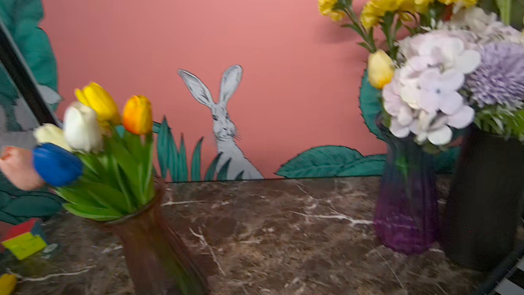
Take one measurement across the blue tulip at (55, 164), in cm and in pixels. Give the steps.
True span ≈ 3.5 cm
Opposite edges: (46, 182), (64, 149)
Span in pixels = √((64 − 46)² + (182 − 149)²) = 38 px
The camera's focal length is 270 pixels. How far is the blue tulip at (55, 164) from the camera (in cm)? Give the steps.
Depth = focal length × true span / span in pixels = 270 × 3.5 / 38 = 24.9 cm
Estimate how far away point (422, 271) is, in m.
0.433
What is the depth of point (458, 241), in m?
0.412
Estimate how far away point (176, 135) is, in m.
0.760
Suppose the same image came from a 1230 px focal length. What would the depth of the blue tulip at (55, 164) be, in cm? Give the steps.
Depth = focal length × true span / span in pixels = 1230 × 3.5 / 38 = 113.3 cm
